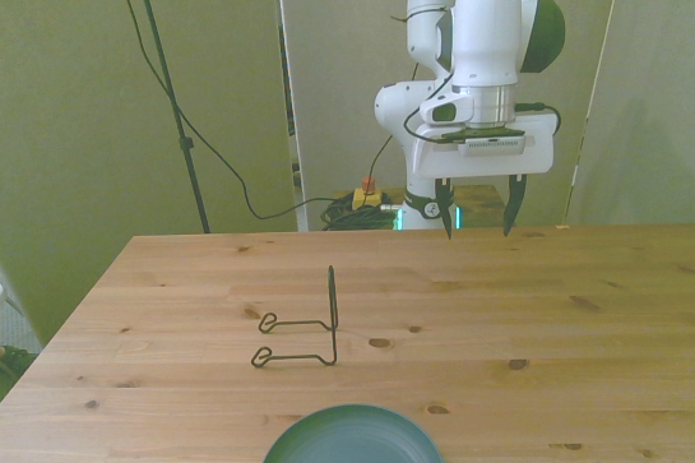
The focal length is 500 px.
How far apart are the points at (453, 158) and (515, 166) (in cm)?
8.9
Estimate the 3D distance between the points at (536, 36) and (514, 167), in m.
0.18
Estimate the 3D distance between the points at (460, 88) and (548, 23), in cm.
15.7
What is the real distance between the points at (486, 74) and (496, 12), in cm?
7.0
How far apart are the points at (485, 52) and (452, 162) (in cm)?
14.8
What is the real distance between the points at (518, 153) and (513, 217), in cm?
9.8
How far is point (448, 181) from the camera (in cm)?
72.0
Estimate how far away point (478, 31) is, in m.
0.61
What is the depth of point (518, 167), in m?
0.70
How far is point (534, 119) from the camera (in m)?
0.67
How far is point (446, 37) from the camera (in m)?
0.67
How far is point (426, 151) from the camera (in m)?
0.69
